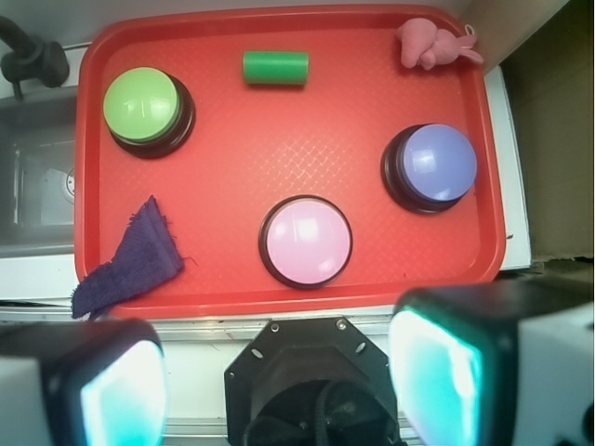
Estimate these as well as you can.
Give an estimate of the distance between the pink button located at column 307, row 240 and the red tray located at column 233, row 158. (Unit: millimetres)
110 millimetres.
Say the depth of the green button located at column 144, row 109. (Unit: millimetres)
274 millimetres.
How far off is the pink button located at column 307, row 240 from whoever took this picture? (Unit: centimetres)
26.8 centimetres.
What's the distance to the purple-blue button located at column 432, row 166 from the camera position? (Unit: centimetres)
27.4 centimetres.
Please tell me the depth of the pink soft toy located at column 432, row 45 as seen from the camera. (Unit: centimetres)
28.3 centimetres.
